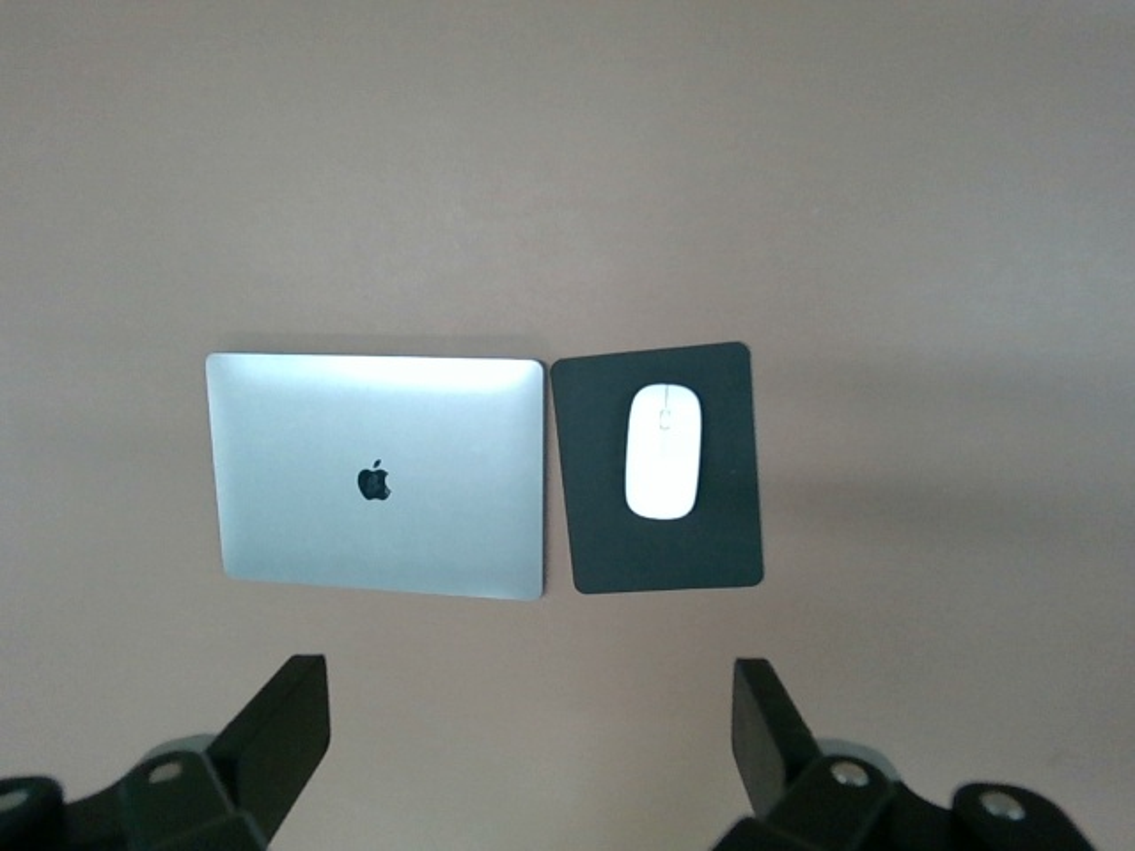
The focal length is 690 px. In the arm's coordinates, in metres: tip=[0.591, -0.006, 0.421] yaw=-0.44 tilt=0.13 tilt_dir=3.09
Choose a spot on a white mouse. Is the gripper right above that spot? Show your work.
White mouse: pixel (664, 429)
Where the gripper would land: (623, 437)
Offset right in the picture ≈ 0.033 m
Offset up in the picture ≈ 0.009 m
Picture right, in the arm's axes = (cos(yaw), sin(yaw)) = (cos(-0.44), sin(-0.44)) = (0.905, -0.426)
Picture up, in the arm's axes = (-sin(yaw), cos(yaw)) = (0.426, 0.905)
Move = offset right · picture right + offset up · picture up = 0.033 · (0.905, -0.426) + 0.009 · (0.426, 0.905) = (0.034, -0.006) m
Goal = tip + move = (0.591, -0.006) + (0.034, -0.006) = (0.625, -0.012) m
Distance to move = √(0.034² + (-0.006)²) = 0.035 m
Lined up (within 0.02 m)? 0.035 ≥ 0.02, so no
